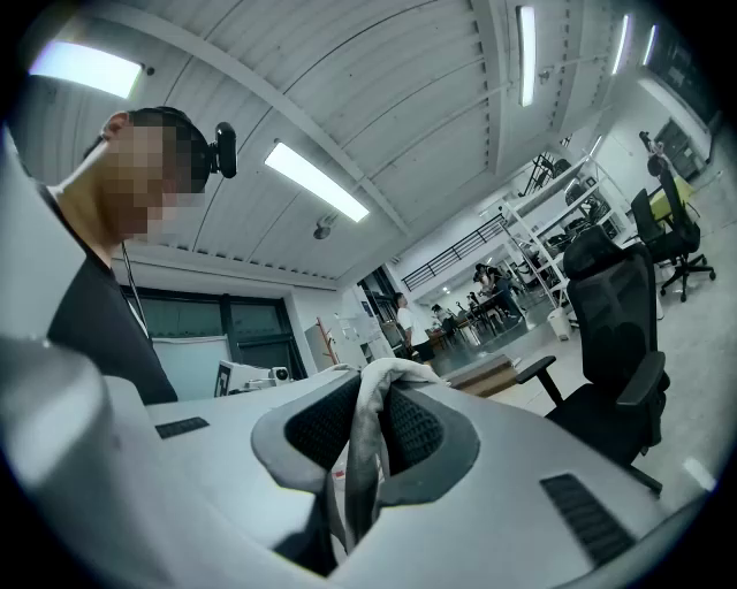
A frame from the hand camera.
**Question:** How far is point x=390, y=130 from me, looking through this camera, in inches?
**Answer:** about 56.9 in

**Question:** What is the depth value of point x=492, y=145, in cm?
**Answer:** about 191.1 cm

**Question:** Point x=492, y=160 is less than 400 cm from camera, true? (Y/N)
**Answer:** Y

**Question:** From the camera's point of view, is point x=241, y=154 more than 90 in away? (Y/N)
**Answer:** N

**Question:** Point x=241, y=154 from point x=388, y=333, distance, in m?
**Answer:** about 4.637 m

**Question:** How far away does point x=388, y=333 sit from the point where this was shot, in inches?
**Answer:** about 185.5 in

